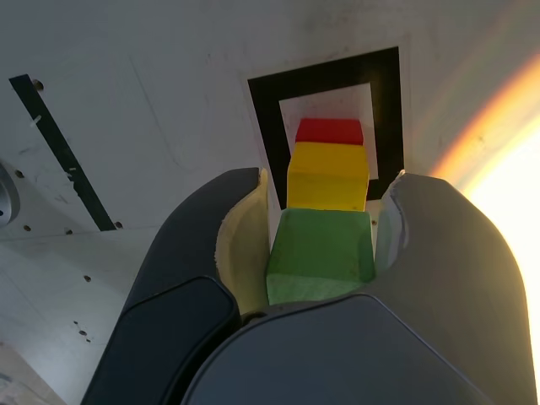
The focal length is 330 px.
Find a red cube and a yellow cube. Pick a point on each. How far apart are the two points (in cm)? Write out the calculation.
Red cube: pixel (329, 130), depth ≈ 21.3 cm
Yellow cube: pixel (328, 177), depth ≈ 17.2 cm
Gap in the image plane ≈ 3.5 cm
Depth gap = 21.3 - 17.2 = 4.1 cm
Distance = sqrt(gap in the image plane^2 + depth gap^2) = sqrt(3.5^2 + 4.1^2) = 5.4 cm
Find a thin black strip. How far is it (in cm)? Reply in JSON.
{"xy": [59, 152], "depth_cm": 28.9}
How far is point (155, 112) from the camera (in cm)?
25.1
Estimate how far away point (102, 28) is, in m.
0.226
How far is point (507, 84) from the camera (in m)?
0.198
